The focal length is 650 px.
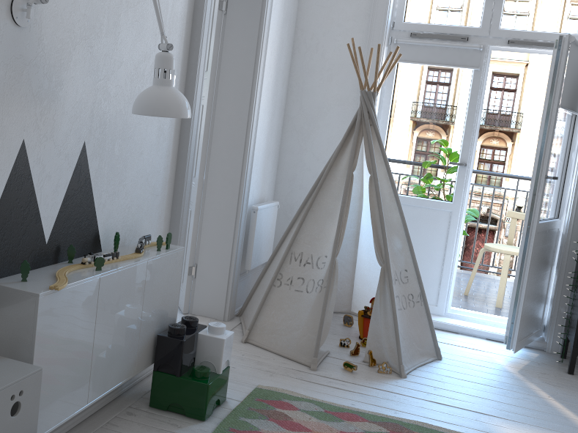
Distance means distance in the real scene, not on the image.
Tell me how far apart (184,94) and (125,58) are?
546mm

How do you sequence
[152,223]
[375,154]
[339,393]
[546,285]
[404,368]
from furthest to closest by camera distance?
[546,285] → [375,154] → [404,368] → [339,393] → [152,223]

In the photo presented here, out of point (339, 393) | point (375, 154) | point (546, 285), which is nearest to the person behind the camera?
point (339, 393)

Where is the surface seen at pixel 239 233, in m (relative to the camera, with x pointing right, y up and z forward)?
(-0.29, -0.10, 3.80)

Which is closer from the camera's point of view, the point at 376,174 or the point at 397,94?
the point at 376,174

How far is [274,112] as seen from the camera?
167 inches

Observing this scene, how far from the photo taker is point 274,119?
14.0 feet

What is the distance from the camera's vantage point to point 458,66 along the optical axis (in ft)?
14.0

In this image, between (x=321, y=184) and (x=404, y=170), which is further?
(x=404, y=170)

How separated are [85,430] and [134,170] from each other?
3.23ft

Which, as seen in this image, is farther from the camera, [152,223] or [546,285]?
[546,285]

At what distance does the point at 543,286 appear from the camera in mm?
4092

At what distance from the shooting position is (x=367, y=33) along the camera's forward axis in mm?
4280

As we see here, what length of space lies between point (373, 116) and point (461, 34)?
109 centimetres

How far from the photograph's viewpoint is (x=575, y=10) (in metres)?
4.07

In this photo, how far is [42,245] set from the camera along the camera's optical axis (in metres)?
2.05

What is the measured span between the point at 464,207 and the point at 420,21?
127 centimetres

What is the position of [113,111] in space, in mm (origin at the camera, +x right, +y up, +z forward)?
(-637, 381, 2332)

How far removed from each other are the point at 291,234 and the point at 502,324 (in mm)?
1595

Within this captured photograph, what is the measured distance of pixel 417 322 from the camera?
12.0 ft

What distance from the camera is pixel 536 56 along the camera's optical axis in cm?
2470

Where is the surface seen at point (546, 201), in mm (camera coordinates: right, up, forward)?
(1488, 91, 3829)

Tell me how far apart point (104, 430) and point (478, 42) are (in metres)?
3.27
